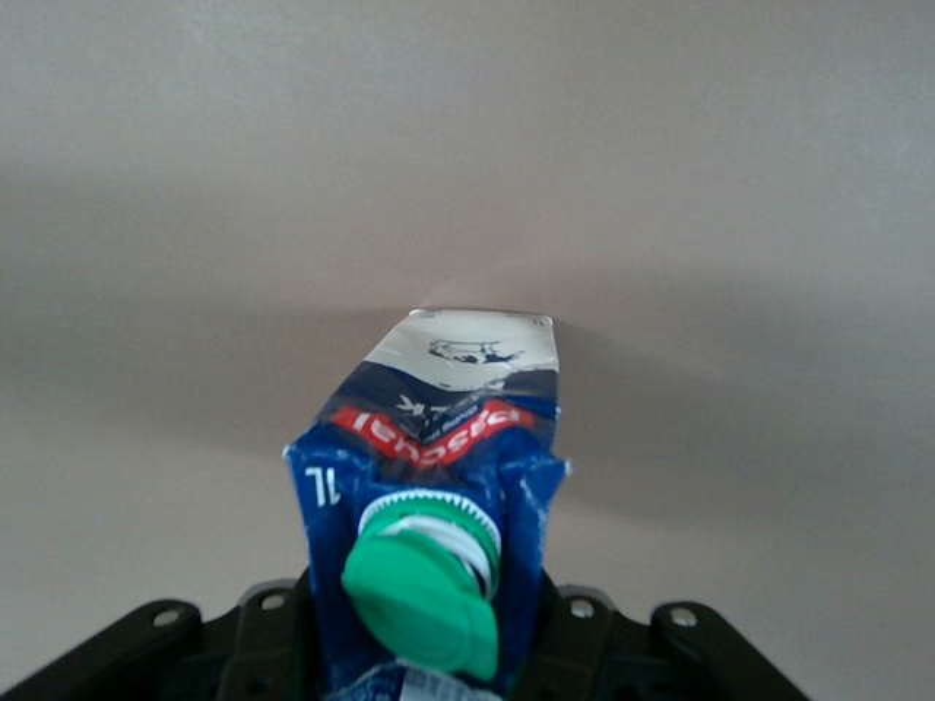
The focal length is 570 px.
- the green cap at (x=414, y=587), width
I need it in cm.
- 3.3cm.
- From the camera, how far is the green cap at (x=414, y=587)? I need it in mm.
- 119mm.
